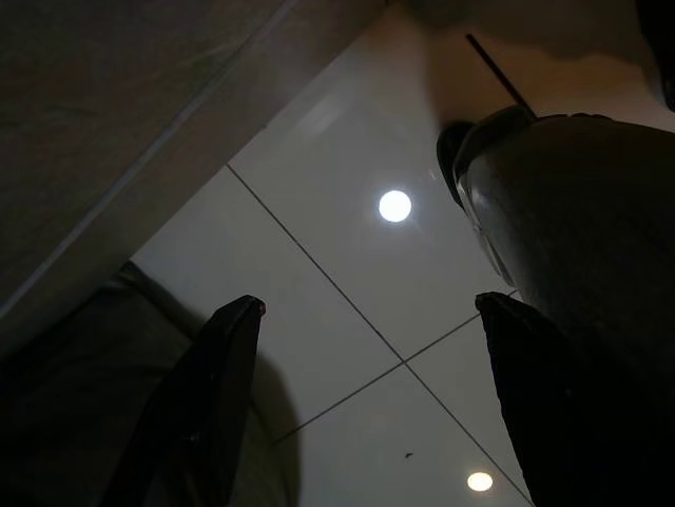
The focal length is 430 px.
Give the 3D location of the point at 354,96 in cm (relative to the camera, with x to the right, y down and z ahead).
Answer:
(1.5, -19.2, 52.8)

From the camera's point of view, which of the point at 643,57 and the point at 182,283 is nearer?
the point at 643,57

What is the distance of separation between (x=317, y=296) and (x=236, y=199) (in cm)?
17.7

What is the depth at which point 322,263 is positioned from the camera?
60.6cm

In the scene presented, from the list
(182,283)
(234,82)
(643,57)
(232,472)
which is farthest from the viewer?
(182,283)

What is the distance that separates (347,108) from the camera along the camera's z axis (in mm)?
533

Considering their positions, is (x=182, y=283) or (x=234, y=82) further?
(x=182, y=283)

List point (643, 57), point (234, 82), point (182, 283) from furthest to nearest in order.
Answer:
point (182, 283), point (643, 57), point (234, 82)

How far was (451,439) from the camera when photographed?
67.3cm

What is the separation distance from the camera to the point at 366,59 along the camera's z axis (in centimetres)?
51.0

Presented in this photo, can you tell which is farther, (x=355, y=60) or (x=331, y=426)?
(x=331, y=426)

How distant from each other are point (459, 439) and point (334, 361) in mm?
233

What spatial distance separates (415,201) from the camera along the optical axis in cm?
56.3

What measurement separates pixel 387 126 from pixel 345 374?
0.365 m

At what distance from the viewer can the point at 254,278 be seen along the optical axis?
24.18 inches

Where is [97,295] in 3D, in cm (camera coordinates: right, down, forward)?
(-30.2, 5.2, 52.9)

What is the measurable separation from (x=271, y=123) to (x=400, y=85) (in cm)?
16.6

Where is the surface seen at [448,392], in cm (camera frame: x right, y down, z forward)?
(16.0, 20.9, 64.9)

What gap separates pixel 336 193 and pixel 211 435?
0.516 meters

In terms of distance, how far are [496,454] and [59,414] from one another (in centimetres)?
59.7

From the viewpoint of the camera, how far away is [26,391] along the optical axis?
1.382ft

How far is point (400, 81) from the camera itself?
0.515 meters

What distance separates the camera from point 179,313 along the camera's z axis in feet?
2.012
